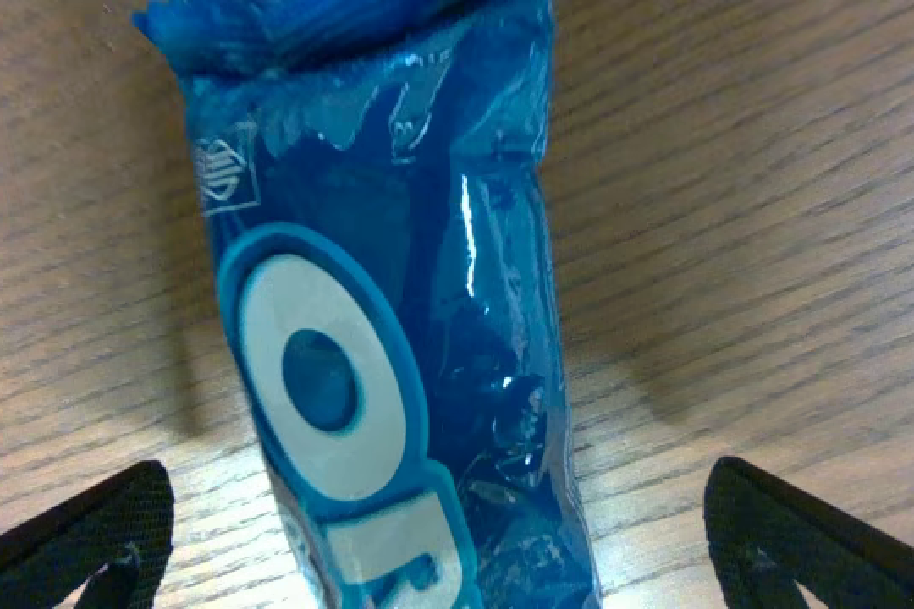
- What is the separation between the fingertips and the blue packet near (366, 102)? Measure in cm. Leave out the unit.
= 6.8
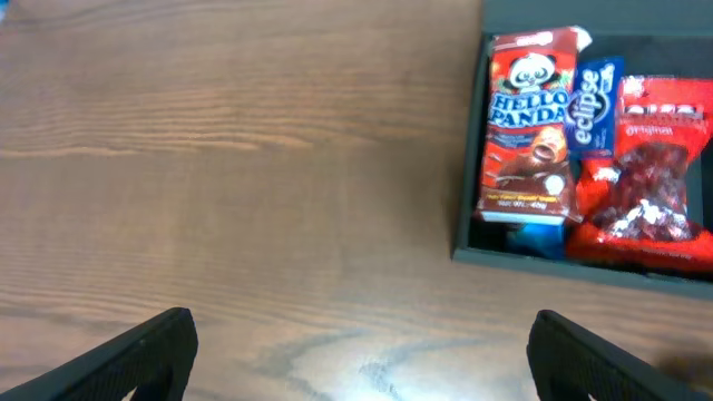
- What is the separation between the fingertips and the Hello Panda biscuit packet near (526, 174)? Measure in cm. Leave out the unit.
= 20.3
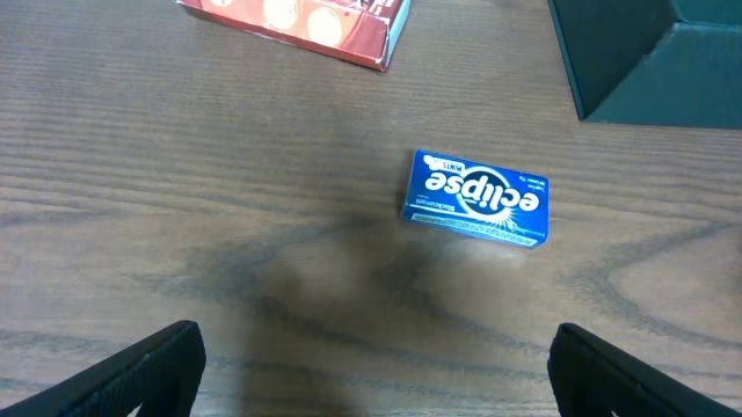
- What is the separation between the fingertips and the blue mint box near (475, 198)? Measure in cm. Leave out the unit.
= 12.3
